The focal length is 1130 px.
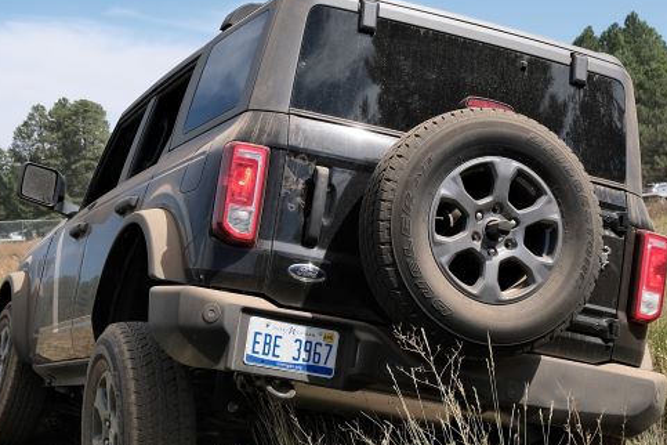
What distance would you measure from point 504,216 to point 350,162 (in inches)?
21.7

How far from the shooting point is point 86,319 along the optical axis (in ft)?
16.0

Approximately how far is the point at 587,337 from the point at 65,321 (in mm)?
2511

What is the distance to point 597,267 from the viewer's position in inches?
143

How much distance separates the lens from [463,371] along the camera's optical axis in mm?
3588

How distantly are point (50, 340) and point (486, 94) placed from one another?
2.63 meters

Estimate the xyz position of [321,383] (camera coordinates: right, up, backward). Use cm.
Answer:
(-4, -50, -351)

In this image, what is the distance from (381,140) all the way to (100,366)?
1270mm

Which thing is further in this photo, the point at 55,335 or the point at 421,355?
the point at 55,335

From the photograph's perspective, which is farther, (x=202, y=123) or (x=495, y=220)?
(x=202, y=123)

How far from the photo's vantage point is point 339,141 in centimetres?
374

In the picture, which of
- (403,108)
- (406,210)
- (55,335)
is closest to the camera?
(406,210)

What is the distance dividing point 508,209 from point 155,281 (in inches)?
57.5

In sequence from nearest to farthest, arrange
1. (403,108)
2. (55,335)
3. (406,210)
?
(406,210) → (403,108) → (55,335)

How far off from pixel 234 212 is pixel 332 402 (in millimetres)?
683

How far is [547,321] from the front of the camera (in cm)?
350

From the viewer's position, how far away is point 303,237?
11.9 feet

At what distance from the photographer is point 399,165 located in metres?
3.42

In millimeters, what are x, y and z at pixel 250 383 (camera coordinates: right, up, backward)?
(-266, -516, -3601)

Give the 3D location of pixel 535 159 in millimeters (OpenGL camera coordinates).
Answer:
(627, 195, -3522)

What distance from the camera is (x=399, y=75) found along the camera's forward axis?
401 centimetres

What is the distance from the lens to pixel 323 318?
11.6 ft
